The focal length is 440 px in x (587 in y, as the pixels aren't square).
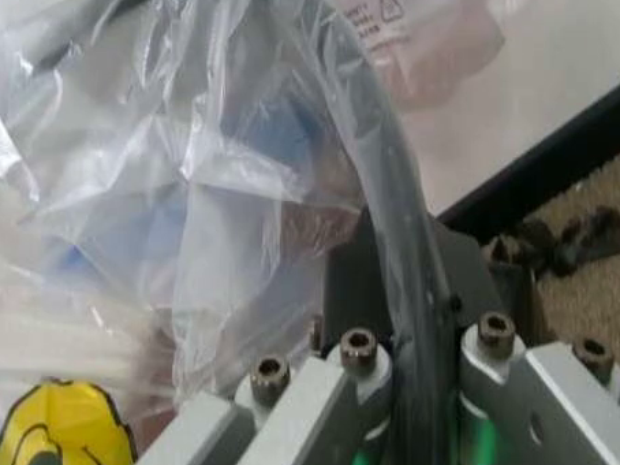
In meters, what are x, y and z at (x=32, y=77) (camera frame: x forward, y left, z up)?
(0.149, 0.090, 0.038)

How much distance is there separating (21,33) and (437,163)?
13.12 inches

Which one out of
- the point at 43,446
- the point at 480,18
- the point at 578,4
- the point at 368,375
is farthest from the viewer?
the point at 578,4

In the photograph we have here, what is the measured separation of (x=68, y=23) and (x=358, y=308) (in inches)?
4.54

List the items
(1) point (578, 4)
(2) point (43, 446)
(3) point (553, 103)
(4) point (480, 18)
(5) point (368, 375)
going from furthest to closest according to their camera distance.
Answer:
1. (3) point (553, 103)
2. (1) point (578, 4)
3. (4) point (480, 18)
4. (2) point (43, 446)
5. (5) point (368, 375)

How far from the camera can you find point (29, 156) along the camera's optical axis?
156mm

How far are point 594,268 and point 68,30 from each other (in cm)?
38.3

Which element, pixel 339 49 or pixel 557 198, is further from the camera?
pixel 557 198

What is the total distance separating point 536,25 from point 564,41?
0.079ft

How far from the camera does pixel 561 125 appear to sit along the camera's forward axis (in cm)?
36.6

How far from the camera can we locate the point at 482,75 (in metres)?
0.354

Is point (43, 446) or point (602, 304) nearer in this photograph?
point (43, 446)

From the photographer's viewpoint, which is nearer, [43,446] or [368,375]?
[368,375]

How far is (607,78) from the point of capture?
334mm

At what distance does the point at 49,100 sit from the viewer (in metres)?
0.151

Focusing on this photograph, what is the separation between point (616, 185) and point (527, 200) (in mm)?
74

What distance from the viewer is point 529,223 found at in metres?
0.412

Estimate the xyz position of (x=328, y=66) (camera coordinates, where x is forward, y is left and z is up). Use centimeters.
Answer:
(11.2, -0.5, 3.2)

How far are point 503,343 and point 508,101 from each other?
0.321 m

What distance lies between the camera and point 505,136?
14.98 inches

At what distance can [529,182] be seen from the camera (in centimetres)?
40.2

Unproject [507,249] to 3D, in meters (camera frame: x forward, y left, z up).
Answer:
(0.420, -0.193, -0.013)

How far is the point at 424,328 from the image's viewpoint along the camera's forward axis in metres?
0.091
